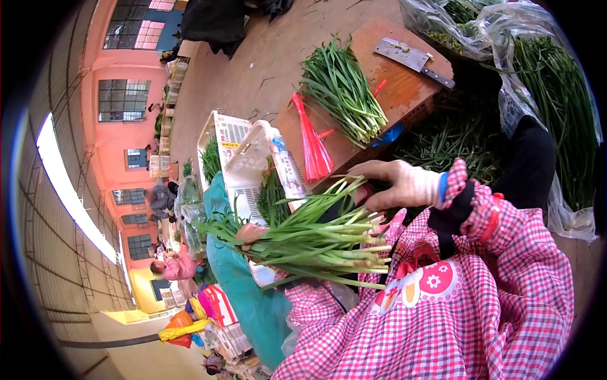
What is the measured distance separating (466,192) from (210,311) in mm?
2350

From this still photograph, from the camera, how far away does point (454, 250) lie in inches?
11.79

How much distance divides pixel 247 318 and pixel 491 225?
1101 millimetres

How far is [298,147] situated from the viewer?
684 millimetres

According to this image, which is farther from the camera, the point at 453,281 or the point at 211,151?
the point at 211,151

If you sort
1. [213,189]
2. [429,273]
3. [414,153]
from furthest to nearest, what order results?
[213,189] > [414,153] > [429,273]

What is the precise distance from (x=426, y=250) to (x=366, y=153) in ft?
1.46

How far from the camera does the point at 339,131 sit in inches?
21.77

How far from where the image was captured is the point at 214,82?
181.3 centimetres

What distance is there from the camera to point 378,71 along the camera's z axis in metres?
0.48

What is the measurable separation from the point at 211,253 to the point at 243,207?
0.34 m

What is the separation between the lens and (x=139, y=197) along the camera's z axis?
14.783ft

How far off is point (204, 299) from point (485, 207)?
7.765 feet

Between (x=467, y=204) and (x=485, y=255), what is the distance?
13.6 centimetres

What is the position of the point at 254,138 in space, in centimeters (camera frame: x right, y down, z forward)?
(-26.1, -24.1, 82.7)

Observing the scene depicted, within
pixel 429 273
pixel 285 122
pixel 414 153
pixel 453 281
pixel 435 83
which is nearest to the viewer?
pixel 453 281

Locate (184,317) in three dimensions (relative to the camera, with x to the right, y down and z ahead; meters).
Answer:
(-1.665, 1.634, 1.716)

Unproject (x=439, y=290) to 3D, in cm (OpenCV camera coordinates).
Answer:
(18.7, 14.5, 21.5)

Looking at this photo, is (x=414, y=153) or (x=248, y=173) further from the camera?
(x=248, y=173)

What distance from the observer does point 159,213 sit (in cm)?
228.7

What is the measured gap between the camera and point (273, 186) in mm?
921

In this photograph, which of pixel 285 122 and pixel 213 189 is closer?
pixel 285 122

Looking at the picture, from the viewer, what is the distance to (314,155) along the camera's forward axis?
0.64 metres
